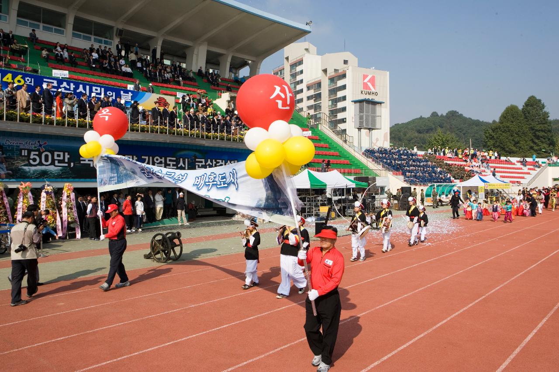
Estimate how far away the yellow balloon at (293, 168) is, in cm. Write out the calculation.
Edge pixels: (282, 164), (300, 170)
Physical span ≈ 31.6 cm
Span in pixels = √((300 - 282)² + (170 - 164)²) = 19 px
Focal length ≈ 380 px
Depth = focal length · physical span / span in pixels = 380 · 31.6 / 19 = 632.0 cm
